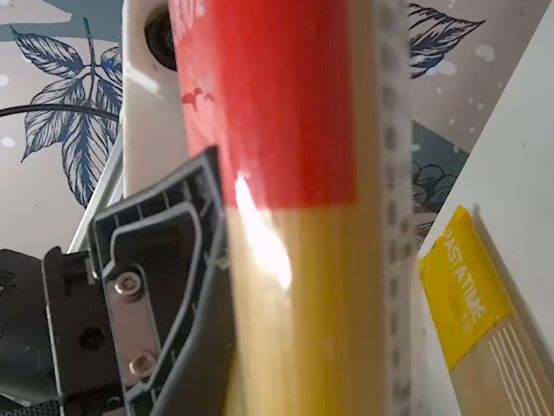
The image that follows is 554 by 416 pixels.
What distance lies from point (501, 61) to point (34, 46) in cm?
56.1

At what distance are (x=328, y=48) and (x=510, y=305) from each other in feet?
1.373

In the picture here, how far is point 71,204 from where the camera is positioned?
641 mm

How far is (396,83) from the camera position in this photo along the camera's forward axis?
0.065 meters

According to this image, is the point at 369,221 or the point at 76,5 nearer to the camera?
the point at 369,221

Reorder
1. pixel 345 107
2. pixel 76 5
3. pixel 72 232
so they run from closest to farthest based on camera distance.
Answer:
pixel 345 107
pixel 76 5
pixel 72 232

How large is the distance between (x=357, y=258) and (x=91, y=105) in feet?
1.997

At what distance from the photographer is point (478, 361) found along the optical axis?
41.1cm

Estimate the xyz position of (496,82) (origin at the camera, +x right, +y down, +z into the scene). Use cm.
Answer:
(29.0, -15.4, 65.5)

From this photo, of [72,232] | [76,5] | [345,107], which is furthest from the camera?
[72,232]

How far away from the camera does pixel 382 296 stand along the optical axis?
6.4 centimetres

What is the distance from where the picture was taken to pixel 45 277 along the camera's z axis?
164mm

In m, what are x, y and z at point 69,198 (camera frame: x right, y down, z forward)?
(-0.244, -0.009, 0.639)

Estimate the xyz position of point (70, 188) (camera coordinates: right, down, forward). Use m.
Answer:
(-0.242, -0.020, 0.636)

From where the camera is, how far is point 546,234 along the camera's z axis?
1.402ft

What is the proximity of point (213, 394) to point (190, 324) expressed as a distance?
0.021 meters

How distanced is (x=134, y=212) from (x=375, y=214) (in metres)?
0.084

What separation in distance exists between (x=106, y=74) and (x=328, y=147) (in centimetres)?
60.2

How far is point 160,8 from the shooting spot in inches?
7.14

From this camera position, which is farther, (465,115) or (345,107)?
(465,115)

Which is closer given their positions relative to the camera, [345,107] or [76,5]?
[345,107]

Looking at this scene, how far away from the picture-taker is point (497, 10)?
63.5 centimetres

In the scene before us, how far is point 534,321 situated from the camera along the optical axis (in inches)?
15.73
